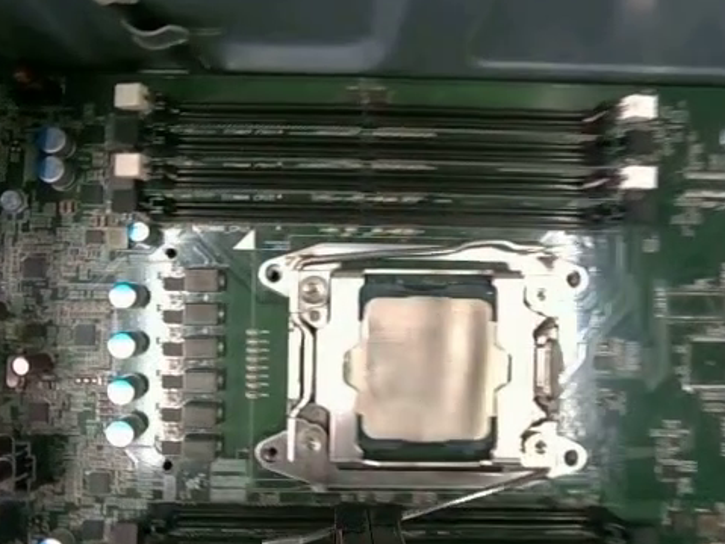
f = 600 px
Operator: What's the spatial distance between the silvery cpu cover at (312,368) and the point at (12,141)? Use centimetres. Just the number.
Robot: 11.7
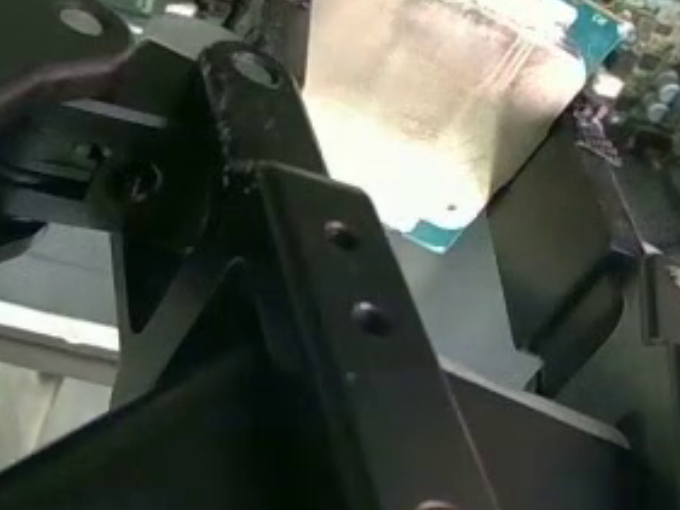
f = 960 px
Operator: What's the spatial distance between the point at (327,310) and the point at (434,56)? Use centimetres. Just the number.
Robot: 7.2
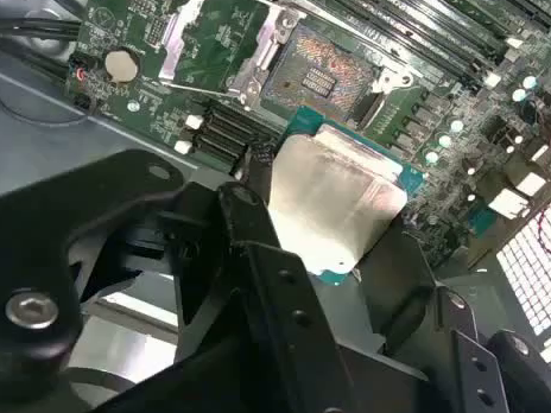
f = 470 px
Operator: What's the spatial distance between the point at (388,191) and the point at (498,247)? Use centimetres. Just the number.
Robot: 22.0
